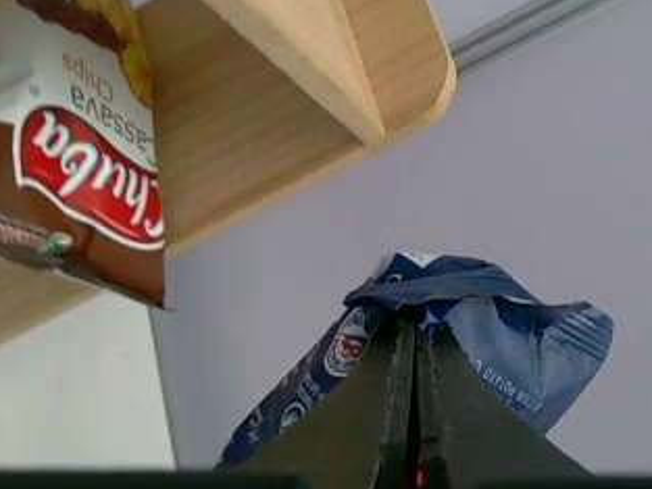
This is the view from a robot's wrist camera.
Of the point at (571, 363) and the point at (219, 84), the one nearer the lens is the point at (571, 363).
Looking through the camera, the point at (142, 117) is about 533 mm away.
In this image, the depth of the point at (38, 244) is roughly 455 mm.
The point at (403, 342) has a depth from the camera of 128 mm.
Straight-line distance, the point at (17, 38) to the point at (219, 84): 139 mm.
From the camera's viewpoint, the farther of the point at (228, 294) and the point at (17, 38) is the point at (228, 294).
